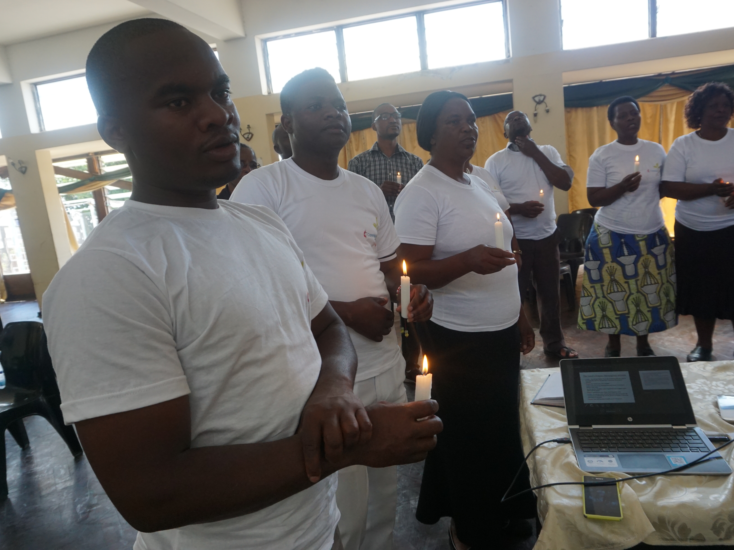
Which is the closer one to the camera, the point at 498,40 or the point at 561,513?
the point at 561,513

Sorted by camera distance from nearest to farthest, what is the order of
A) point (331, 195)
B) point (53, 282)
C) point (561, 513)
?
point (53, 282), point (561, 513), point (331, 195)

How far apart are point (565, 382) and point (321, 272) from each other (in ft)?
2.63

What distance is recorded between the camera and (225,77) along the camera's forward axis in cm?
83

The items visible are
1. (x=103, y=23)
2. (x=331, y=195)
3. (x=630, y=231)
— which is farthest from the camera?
(x=103, y=23)

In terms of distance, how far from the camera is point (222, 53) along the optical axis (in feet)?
20.9

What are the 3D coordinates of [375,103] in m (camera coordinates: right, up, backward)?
(0.12, 2.29, -6.31)

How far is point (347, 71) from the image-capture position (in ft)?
20.8

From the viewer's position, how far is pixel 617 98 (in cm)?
339

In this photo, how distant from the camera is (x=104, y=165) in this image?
31.1 feet

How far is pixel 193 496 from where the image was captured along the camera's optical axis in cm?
63

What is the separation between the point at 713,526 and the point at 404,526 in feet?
4.74

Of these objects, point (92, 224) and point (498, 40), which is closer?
point (498, 40)

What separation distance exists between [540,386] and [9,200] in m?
11.9

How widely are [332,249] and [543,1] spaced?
5.45m

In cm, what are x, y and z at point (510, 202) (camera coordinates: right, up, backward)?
(112, 57, -368)

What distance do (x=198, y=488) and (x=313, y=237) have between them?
99 cm

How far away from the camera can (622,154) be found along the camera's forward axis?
10.4 feet

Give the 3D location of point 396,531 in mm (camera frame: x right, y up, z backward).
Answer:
(130, -1124, -2067)

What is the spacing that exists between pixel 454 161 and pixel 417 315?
716 mm

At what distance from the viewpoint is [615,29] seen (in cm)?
554

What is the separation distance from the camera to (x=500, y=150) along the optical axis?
4567mm

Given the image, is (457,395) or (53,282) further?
(457,395)
